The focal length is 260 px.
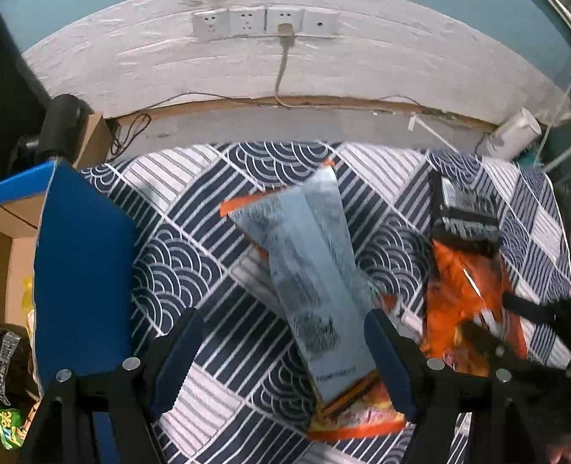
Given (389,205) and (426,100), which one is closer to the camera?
(389,205)

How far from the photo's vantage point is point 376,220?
9.15 inches

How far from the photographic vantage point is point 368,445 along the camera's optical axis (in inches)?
6.48

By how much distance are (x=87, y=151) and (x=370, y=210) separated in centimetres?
72.7

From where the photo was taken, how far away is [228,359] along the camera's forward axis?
0.562ft

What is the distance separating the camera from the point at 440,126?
0.783 metres

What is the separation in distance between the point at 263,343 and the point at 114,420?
0.148 metres

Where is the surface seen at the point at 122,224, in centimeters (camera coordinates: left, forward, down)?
(12.8, 17.5, -0.7)

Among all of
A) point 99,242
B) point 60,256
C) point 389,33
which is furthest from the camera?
point 389,33

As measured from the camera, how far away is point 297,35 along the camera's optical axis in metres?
0.504

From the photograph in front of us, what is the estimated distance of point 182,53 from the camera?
503 mm

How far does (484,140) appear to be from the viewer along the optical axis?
803 millimetres

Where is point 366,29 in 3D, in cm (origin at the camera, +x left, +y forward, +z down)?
(-20.3, 48.1, -51.1)

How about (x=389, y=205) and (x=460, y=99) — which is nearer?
(x=389, y=205)

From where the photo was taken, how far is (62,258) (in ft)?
0.332

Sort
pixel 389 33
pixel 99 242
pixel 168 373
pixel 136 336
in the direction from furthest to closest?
1. pixel 389 33
2. pixel 136 336
3. pixel 99 242
4. pixel 168 373

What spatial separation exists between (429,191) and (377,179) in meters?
0.065

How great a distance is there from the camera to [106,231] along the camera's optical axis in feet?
0.500

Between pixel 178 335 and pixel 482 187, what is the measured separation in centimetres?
34.5

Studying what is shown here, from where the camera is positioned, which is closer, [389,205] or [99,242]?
[99,242]

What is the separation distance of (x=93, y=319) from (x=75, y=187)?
0.083 meters

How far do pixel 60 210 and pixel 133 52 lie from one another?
2.044ft

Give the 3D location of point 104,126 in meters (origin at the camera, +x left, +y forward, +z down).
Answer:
(0.549, 0.603, -0.328)
